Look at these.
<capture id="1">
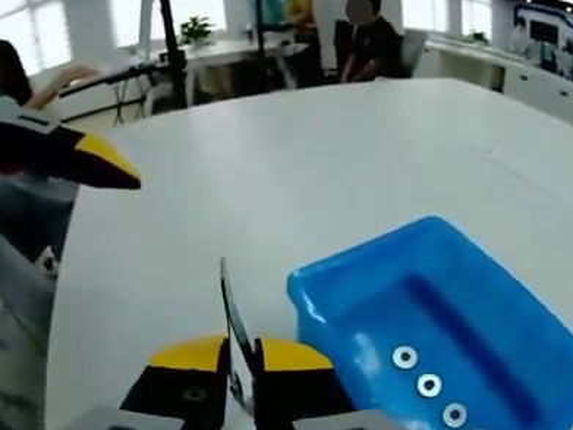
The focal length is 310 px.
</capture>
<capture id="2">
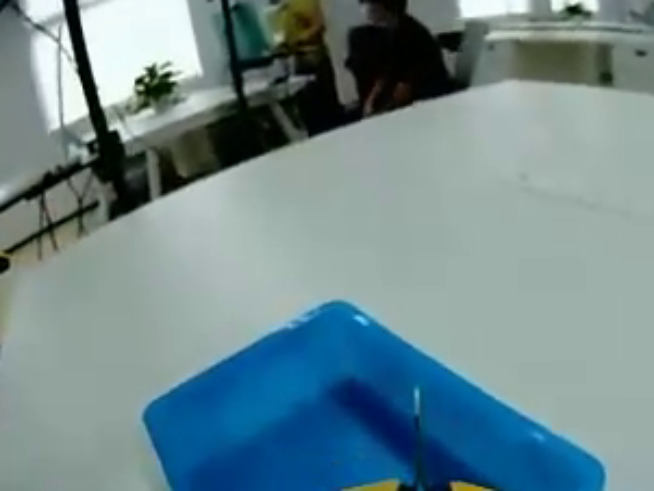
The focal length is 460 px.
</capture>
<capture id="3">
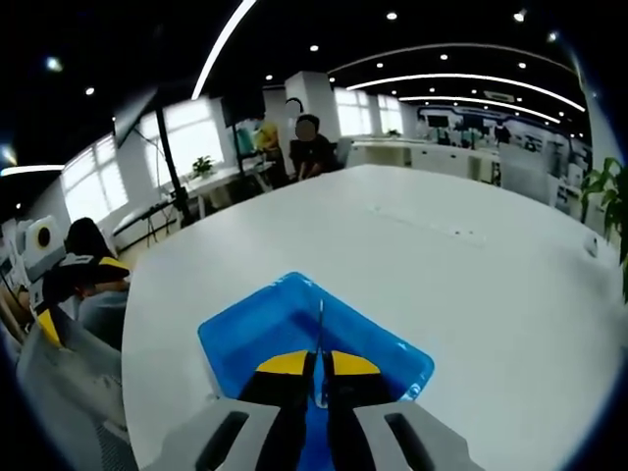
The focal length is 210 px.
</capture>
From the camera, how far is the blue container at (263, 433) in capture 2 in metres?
0.24 metres
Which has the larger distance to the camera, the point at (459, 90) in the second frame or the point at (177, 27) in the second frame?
the point at (177, 27) in the second frame
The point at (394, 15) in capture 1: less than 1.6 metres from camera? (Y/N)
N
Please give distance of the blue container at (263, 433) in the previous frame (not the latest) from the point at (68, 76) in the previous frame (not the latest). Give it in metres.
4.34 metres
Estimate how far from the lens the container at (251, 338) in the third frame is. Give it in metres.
0.21 metres
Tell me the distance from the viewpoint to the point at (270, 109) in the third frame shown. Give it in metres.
3.72 metres
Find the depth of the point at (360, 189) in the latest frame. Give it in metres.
0.64 metres
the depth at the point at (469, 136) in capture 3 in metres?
3.31 metres
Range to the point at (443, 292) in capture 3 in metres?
0.23 metres
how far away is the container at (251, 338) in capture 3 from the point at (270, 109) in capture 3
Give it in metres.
4.87 metres
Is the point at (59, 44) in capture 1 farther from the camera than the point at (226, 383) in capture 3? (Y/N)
Y
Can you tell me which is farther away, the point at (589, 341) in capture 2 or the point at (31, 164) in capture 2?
the point at (31, 164) in capture 2
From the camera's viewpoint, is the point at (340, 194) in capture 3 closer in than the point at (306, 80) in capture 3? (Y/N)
Y
